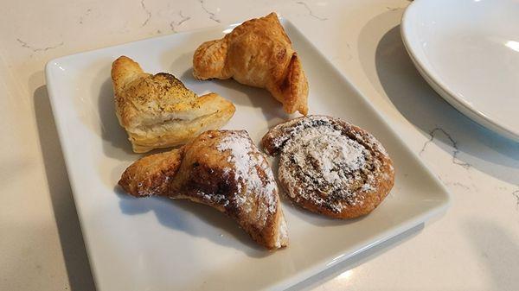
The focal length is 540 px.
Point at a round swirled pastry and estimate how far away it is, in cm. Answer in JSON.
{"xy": [330, 166], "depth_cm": 39.9}
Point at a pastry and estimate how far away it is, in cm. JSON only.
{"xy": [217, 182], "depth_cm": 35.8}
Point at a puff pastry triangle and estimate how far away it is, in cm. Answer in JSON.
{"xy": [163, 108], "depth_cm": 39.9}
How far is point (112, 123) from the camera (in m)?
0.42
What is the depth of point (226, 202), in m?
0.36
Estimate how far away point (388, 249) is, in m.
0.39
